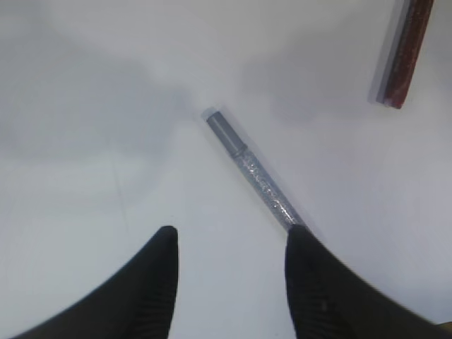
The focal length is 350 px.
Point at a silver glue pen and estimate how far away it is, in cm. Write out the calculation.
Location: (251, 174)
Edge pixels: (243, 175), (260, 163)
Apparent size = sqrt((260 - 243)^2 + (175 - 163)^2) = 21 px
Real size ≈ 1.5 cm
Depth = focal length * real size / apparent size = 350 * 1.5 / 21 = 25.0 cm
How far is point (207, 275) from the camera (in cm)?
25.7
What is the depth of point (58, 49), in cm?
22.5
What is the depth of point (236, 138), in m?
0.237
